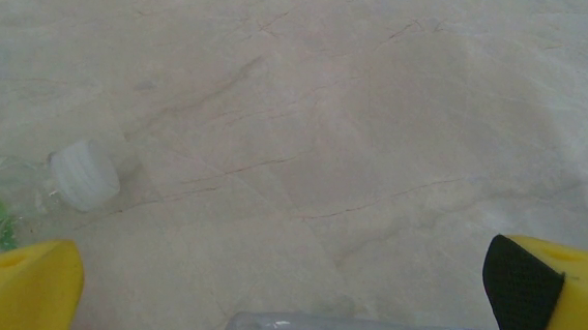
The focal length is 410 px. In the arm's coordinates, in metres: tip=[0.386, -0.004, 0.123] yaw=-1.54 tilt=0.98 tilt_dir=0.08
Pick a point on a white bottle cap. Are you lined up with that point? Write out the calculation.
White bottle cap: at (85, 172)
Spot straight below the gripper: (300, 299)
Error right in the picture ≈ -0.095 m
Error up in the picture ≈ 0.050 m
Picture right, in the arm's axes = (cos(yaw), sin(yaw)) = (cos(-1.54), sin(-1.54)) = (0.031, -1.000)
Picture up, in the arm's axes = (-sin(yaw), cos(yaw)) = (1.000, 0.031)
Move = error right × picture right + error up × picture up = -0.095 × (0.031, -1.000) + 0.050 × (1.000, 0.031) = (0.047, 0.097) m
Target = tip + move = (0.386, -0.004) + (0.047, 0.097) = (0.433, 0.093) m
Distance to move = √(0.047² + 0.097²) = 0.108 m
Lined up (within 0.02 m)? 0.108 ≥ 0.02, so no
